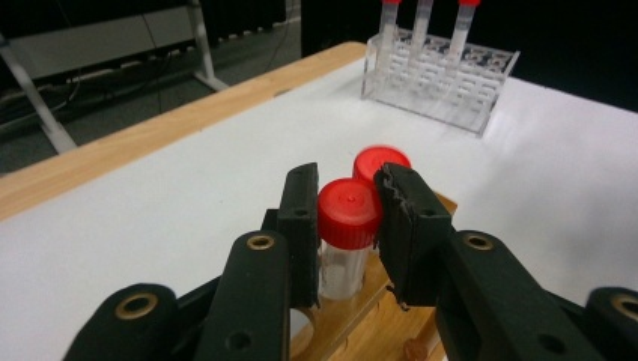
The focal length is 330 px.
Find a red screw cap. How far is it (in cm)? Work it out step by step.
Position in the image: (348, 203)
Endpoints: (349, 179), (349, 248)
Apparent size = 248 − 179 = 69 px
Real size ≈ 1.9 cm
Depth = focal length × real size ÷ apparent size = 330 × 1.9 ÷ 69 = 9.1 cm
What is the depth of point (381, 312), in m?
0.197
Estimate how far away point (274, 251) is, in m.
0.067
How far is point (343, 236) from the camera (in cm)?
8.3
